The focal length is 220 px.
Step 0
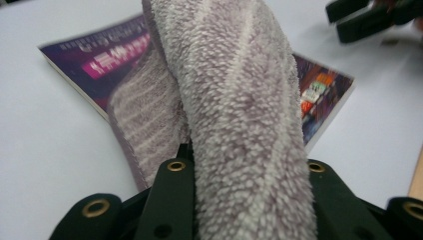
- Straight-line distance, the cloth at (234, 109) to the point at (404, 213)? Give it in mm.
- 56 mm
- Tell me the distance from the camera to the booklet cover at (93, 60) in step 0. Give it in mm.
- 220 mm
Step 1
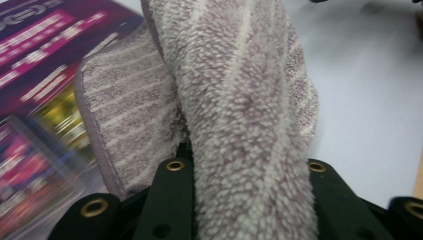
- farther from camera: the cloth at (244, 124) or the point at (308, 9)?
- The point at (308, 9)
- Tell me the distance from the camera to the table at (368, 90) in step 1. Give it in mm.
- 156 mm
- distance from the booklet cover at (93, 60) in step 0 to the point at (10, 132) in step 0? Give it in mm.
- 95 mm
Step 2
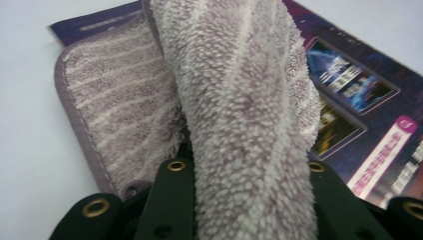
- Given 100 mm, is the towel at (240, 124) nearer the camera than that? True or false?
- True
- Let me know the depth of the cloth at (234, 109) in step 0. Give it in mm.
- 71 mm
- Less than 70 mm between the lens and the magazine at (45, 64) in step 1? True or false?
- False
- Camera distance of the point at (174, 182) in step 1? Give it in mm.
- 69 mm
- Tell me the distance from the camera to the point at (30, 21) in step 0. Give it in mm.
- 291 mm
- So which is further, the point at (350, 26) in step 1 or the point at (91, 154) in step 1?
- The point at (350, 26) in step 1
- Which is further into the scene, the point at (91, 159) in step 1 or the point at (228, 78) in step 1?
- The point at (91, 159) in step 1
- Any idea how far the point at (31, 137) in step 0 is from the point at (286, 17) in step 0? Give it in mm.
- 323 mm
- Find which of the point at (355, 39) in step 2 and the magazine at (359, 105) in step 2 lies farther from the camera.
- The point at (355, 39) in step 2
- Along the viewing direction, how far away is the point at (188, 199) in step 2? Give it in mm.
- 60 mm
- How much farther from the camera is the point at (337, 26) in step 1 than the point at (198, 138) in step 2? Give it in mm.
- 126 mm
